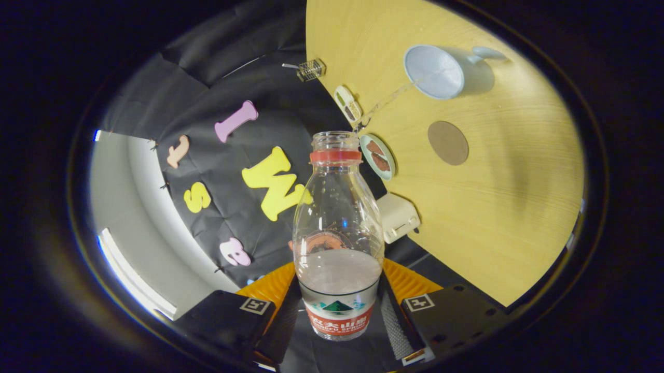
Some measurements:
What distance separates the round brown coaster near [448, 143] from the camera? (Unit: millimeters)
Roughly 265 mm.

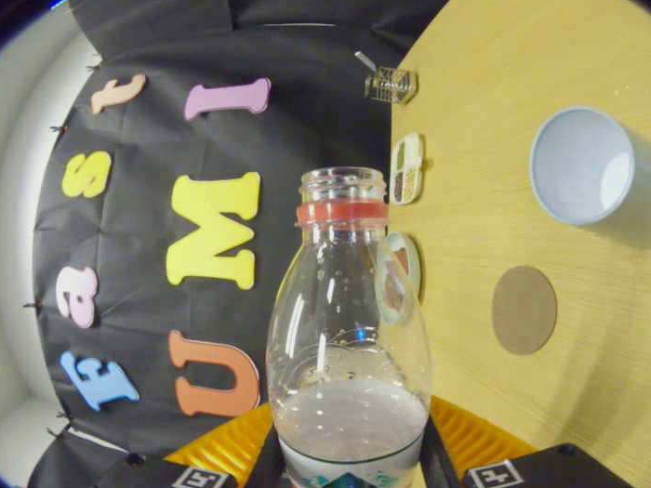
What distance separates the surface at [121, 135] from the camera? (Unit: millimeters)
Roughly 818 mm.

